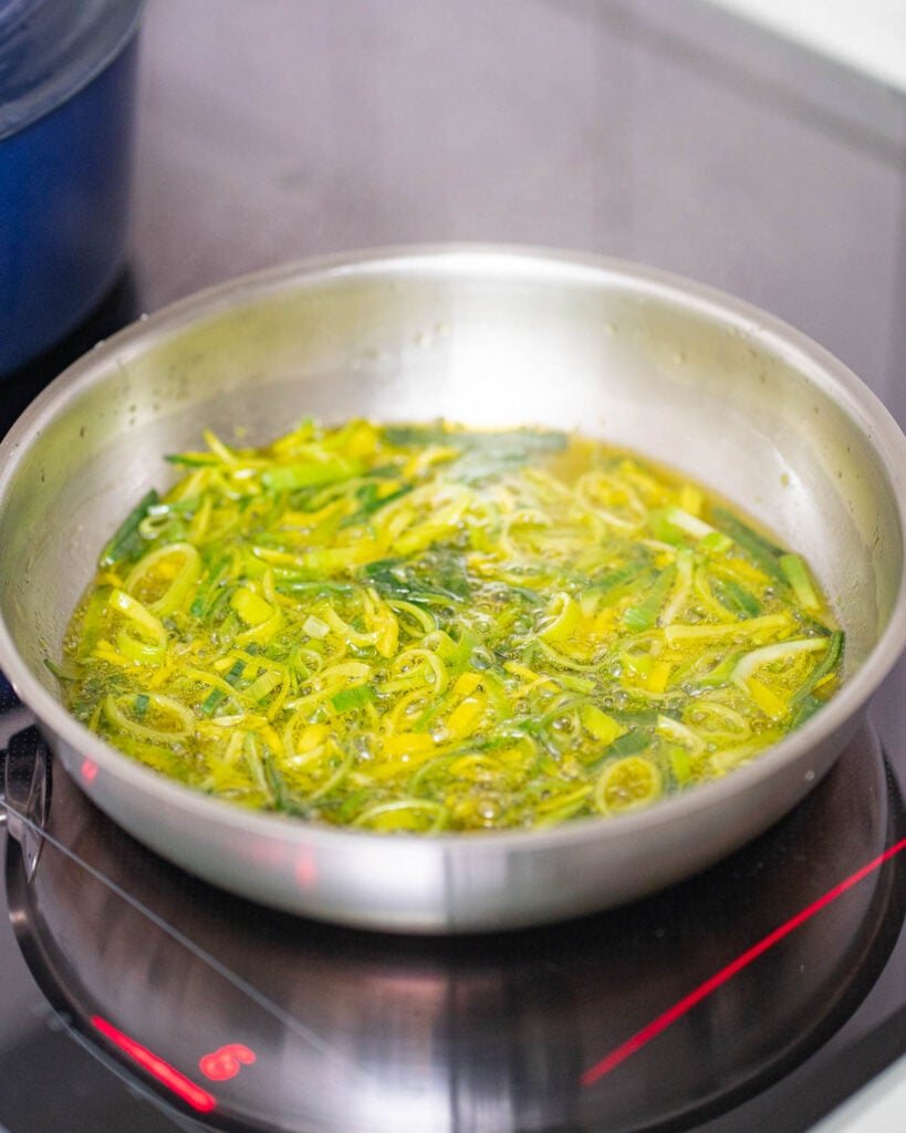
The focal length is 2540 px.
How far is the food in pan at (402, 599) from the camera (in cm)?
71.5
